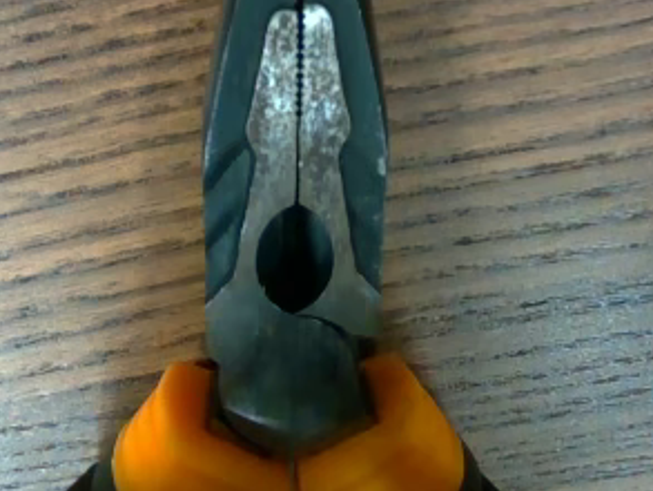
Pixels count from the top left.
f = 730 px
foreground pick, the spot at pixel (507, 422) vs the spot at pixel (589, 12): the spot at pixel (589, 12)
the spot at pixel (215, 420) depth (from camera): 7.9 cm
range the spot at pixel (139, 222) to the spot at pixel (50, 286): 1.4 cm
Distance (the spot at pixel (279, 204), the spot at pixel (507, 422)): 4.5 cm
spatial distance the spot at pixel (589, 12) to the spot at pixel (215, 420): 5.9 cm
the spot at pixel (279, 204) depth: 7.5 cm
the spot at pixel (139, 222) camera depth: 8.1 cm
